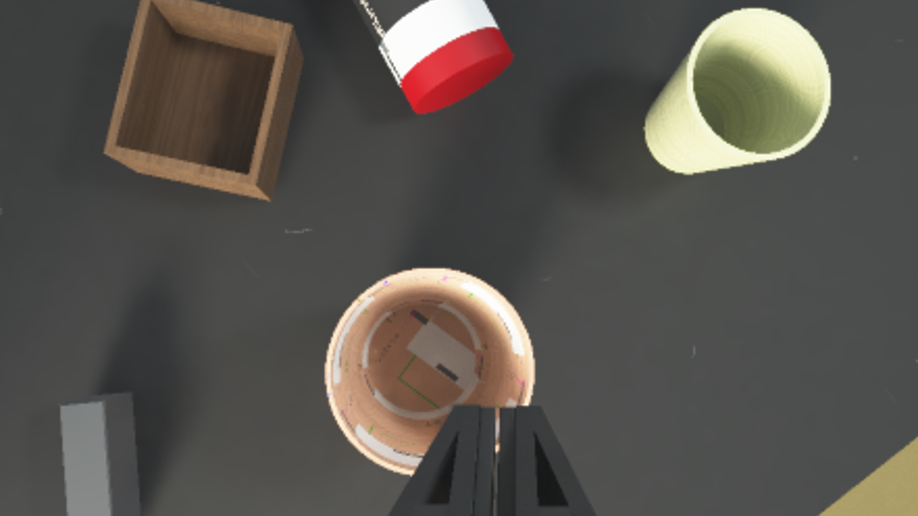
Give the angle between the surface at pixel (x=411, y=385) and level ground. 0°
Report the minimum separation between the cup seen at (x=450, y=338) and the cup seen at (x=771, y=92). 126 mm
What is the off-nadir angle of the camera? 7°
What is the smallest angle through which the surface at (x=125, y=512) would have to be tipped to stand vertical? 0°
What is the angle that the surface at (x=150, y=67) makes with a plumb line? 0°
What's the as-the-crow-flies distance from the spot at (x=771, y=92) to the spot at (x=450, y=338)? 217 mm
